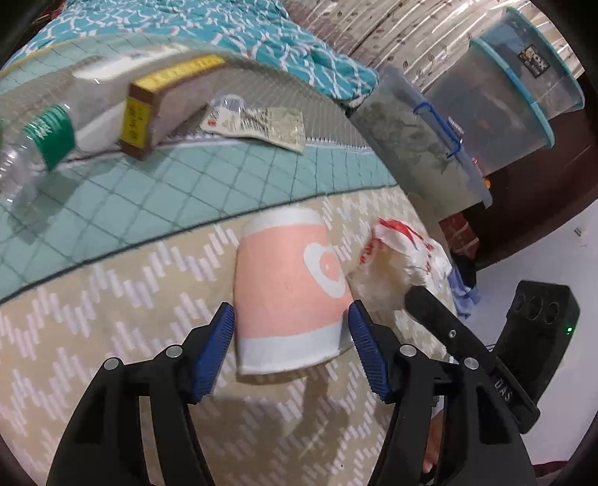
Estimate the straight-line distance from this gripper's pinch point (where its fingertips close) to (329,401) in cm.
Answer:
7.6

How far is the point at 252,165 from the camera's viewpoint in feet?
0.631

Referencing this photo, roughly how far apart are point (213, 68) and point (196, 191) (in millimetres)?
112

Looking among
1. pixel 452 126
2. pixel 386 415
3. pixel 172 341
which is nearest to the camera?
pixel 172 341

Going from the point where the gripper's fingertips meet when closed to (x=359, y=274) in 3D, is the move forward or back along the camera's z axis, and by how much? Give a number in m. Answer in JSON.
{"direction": "forward", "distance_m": 0.022}

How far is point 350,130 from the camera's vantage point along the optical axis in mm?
397

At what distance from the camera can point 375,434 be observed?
142 millimetres

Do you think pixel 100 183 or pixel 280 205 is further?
pixel 280 205

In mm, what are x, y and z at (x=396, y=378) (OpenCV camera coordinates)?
(35, 44, 64)

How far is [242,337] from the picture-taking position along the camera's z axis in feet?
0.355

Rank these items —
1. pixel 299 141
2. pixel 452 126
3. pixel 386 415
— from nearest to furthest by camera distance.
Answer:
pixel 386 415, pixel 299 141, pixel 452 126

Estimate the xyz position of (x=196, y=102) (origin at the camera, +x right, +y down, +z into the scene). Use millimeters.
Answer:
(-86, -133, 160)

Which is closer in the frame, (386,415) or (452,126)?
(386,415)

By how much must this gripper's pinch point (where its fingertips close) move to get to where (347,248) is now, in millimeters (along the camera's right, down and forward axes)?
(52, -37, 85)

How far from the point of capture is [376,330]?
89 millimetres

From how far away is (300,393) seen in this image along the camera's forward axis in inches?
5.01

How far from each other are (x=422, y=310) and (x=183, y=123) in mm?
241

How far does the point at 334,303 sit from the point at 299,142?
0.202m

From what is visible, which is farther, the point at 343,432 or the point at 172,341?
the point at 343,432

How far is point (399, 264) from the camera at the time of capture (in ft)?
0.408

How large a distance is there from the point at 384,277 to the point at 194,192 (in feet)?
0.459

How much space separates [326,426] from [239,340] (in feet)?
0.305

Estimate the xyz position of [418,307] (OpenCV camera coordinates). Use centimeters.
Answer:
(7.7, 3.4, 12.4)

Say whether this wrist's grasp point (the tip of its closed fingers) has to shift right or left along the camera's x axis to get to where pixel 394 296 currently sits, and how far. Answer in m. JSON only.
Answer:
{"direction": "right", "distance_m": 0.065}

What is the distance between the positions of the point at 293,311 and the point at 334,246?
11.3 cm

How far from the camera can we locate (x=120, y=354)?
8.0 centimetres

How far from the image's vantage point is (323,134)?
1.029 ft
